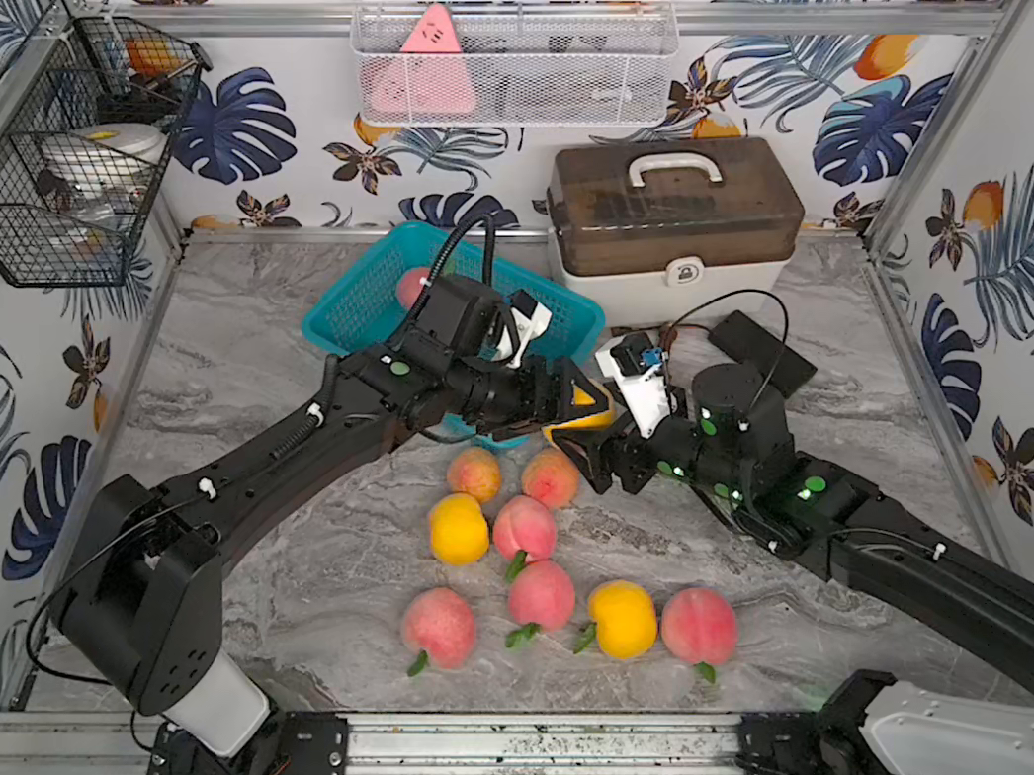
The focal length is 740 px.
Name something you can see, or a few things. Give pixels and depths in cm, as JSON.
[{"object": "yellow peach front", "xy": [625, 616], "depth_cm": 80.2}, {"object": "black phone", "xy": [739, 335], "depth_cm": 109.0}, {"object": "pink peach", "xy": [701, 629], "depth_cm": 78.0}, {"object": "yellow peach", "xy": [460, 533], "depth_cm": 85.8}, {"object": "brown lidded storage box", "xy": [676, 230], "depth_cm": 96.3}, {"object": "pink triangle card", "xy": [421, 91], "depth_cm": 90.4}]
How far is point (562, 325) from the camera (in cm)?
105.4
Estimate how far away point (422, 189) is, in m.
1.22
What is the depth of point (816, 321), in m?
1.13
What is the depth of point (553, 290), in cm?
103.5
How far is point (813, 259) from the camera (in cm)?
121.3
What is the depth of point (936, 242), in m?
1.12
